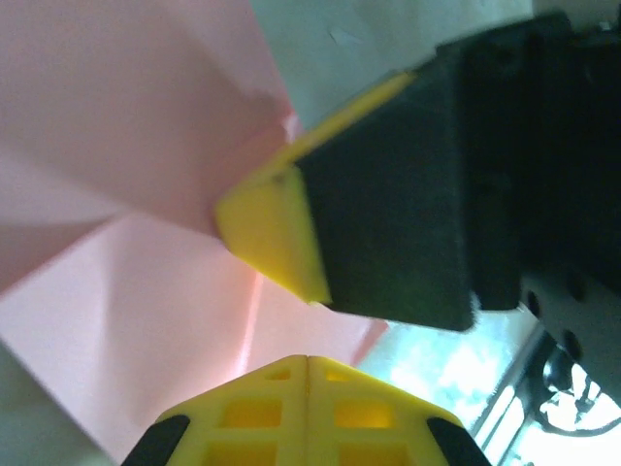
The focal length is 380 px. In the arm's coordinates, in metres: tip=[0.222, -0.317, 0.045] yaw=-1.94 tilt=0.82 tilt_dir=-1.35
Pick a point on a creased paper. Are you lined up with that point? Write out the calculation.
Creased paper: at (126, 291)
Where the gripper would land if lowered vertically: (238, 344)
Offset right in the image ~ -0.033 m
Offset up in the image ~ 0.021 m
Image right, in the arm's axes = (cos(yaw), sin(yaw)) = (cos(-1.94), sin(-1.94)) = (-0.361, -0.933)
Image up, in the arm's axes = (-sin(yaw), cos(yaw)) = (0.933, -0.361)
Move = offset right * image right + offset up * image up = -0.033 * (-0.361, -0.933) + 0.021 * (0.933, -0.361) = (0.032, 0.023) m
New position = tip + move = (0.222, -0.317) + (0.032, 0.023) = (0.254, -0.294) m
Distance to move = sqrt(0.032**2 + 0.023**2) = 0.039 m
Lined up (within 0.02 m)? 0.039 >= 0.02, so no
